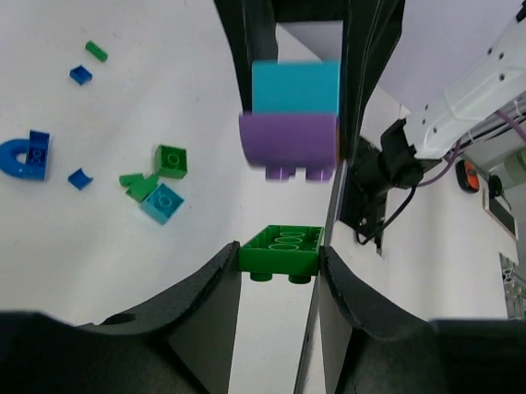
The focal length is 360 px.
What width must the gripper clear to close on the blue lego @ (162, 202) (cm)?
3.2 centimeters
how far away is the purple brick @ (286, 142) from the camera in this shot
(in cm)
11.8 centimeters
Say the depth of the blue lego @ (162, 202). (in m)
0.396 meters
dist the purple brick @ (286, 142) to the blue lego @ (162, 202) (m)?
0.312 meters
